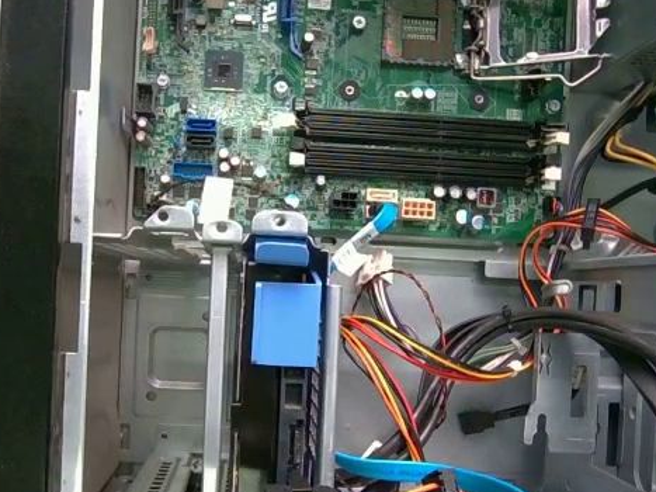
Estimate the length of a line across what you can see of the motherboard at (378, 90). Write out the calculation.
True size ~ 24.5 cm
Opposite edges: (137, 80), (563, 98)
Apparent size = sqrt((563 - 137)**2 + (98 - 80)**2) = 426 px
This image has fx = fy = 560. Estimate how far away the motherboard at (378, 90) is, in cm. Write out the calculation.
Depth = focal length * true size / apparent size = 560 * 24.5 / 426 = 32.2 cm
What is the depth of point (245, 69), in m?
0.313
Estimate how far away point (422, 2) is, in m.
0.316
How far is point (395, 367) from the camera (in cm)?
33.9
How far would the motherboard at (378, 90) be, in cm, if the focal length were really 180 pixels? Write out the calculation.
Depth = focal length * true size / apparent size = 180 * 24.5 / 426 = 10.4 cm
